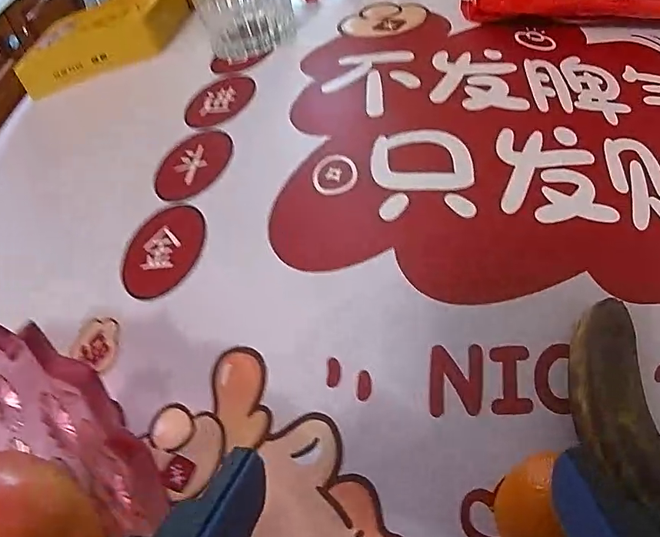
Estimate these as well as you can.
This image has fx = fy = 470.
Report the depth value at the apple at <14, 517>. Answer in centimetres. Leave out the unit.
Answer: 11.8
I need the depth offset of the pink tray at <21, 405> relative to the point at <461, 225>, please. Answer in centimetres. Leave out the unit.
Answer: -6.0
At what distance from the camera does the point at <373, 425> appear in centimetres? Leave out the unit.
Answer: 18.7
